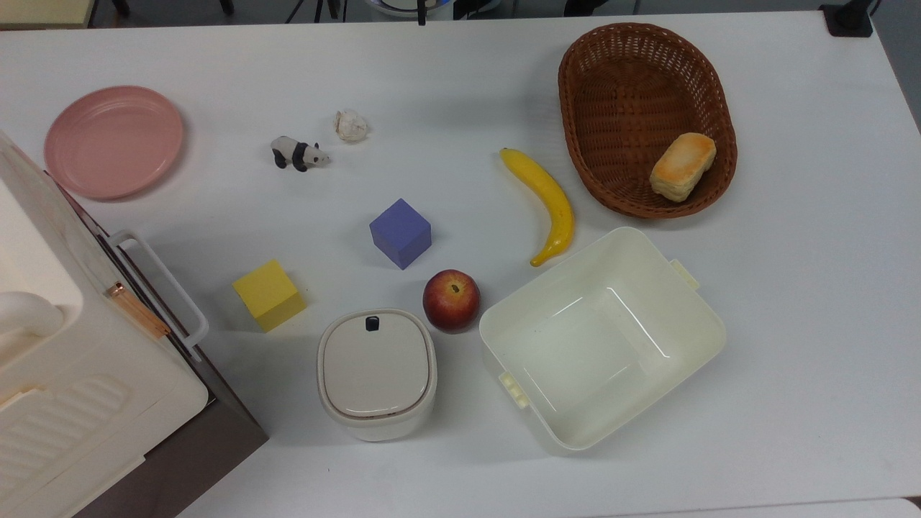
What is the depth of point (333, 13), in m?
0.672
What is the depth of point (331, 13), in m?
0.672
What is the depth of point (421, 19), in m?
0.670
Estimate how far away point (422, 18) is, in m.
0.674
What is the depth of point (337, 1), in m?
0.678
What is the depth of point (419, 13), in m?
0.661
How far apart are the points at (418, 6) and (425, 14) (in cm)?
1.8
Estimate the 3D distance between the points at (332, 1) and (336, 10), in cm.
1.9
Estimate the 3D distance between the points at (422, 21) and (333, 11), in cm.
9.3
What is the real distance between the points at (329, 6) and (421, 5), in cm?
9.6
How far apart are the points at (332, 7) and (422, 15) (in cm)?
9.4
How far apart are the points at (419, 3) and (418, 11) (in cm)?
1.2
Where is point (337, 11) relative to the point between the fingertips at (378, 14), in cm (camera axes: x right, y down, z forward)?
-4.3, 0.0, -0.5
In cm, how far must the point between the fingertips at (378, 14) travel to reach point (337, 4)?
4.3
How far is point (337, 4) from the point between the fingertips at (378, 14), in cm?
4.3
